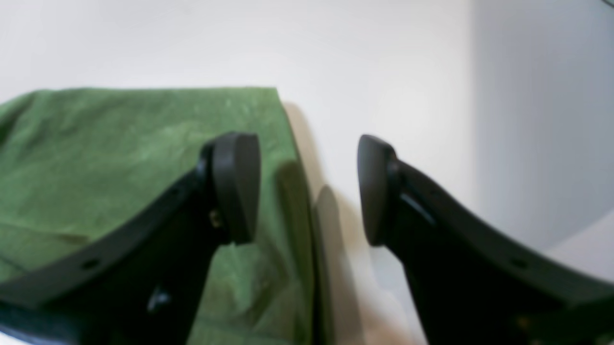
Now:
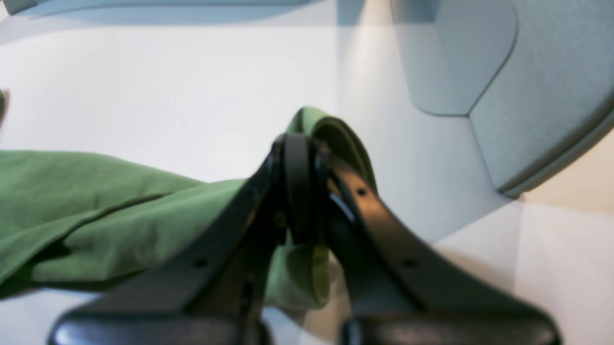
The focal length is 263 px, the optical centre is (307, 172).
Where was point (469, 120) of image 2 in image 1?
out of view
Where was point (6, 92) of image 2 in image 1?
out of view
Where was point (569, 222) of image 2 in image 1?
out of view
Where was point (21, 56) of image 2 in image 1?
out of view
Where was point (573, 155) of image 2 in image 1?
out of view
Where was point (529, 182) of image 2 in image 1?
out of view
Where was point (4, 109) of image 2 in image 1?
out of view
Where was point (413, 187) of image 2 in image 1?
[591, 97]
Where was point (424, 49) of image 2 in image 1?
out of view
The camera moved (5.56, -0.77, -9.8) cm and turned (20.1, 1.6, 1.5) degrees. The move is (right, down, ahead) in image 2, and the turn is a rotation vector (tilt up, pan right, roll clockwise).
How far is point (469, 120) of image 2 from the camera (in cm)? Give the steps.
In image 1: out of view, so can't triangulate
Depth by eye ≈ 30.0 cm
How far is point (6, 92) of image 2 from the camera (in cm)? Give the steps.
In image 1: out of view, so can't triangulate
Depth by eye ≈ 33.8 cm
